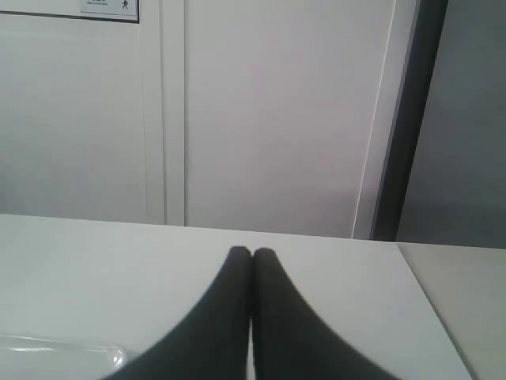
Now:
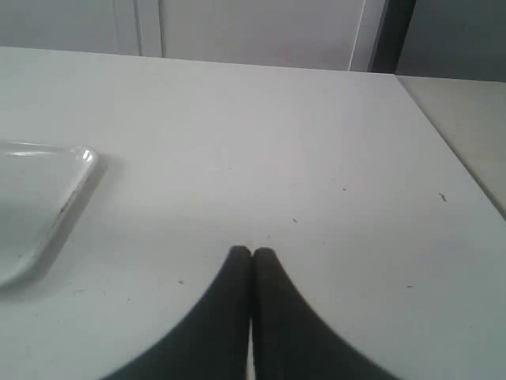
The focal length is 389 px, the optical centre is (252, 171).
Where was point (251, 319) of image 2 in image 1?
on the gripper
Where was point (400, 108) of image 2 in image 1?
[401, 283]
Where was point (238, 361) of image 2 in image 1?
on the gripper
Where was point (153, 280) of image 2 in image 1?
out of view
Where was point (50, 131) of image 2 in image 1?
[85, 324]
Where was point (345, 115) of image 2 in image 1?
[350, 294]
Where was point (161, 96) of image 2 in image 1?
[183, 275]
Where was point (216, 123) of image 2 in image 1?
hidden
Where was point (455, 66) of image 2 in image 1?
[452, 216]
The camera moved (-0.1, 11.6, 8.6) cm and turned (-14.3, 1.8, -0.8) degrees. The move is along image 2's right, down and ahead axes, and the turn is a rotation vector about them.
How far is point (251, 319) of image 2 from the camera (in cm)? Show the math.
Same point in image 1: it moves with the camera, so can't triangulate
Depth ≈ 10.0 cm
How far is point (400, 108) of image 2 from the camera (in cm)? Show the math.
Same point in image 1: (401, 283)
Lens distortion: small
Without the rotation = (401, 283) rotated by (14.3, -1.8, 0.8) degrees = (381, 184)
Shift in y = 184 - 108 = 76 px
Pixels from centre = 184 - 171 = 13 px
Depth = (focal length × move down - pixels from centre × move ahead) / shift = (389 × 11.6 - 13 × 8.6) / 76 = (4512.4 - 111.8) / 76 = 4400.6 / 76 = 57.9 cm
